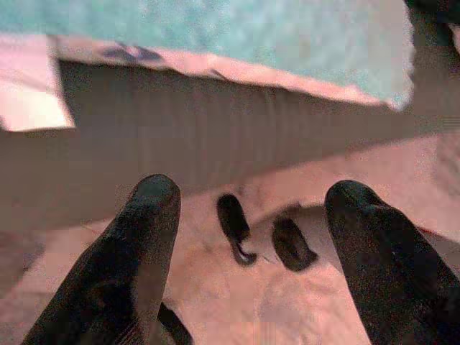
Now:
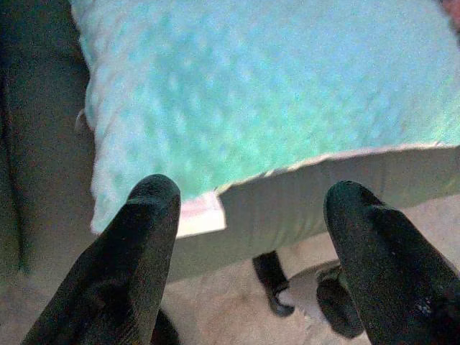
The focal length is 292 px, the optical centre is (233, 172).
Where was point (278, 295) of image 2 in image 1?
[241, 245]
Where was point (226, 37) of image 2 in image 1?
out of view
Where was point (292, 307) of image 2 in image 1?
[254, 254]
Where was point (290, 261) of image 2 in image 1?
[254, 214]
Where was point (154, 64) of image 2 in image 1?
out of view
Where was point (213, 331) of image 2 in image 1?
[177, 282]
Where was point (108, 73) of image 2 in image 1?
out of view
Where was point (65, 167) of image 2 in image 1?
out of view
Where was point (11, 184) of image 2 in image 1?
out of view
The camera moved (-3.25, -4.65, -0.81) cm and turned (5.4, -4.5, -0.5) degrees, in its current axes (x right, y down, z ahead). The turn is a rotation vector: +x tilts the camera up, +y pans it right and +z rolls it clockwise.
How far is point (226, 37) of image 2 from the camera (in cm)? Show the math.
Match in image 1: out of view, so can't triangulate
Estimated depth ≈ 19.9 cm
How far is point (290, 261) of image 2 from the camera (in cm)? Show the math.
Match in image 1: (254, 214)
Lens distortion: small
Without the rotation = (254, 214) rotated by (-5.4, 4.5, 0.5) degrees = (277, 243)
Disparity in y = 243 − 261 = -18 px
Pixels from centre = 243 − 172 = 71 px
Depth = (focal length × move down − pixels from centre × move ahead) / disparity = (292 × (-4.65) − 71 × (-0.81)) / (-18) = (-1357.8 − (-57.51)) / (-18) = -1300.29 / (-18) = 72.2 cm
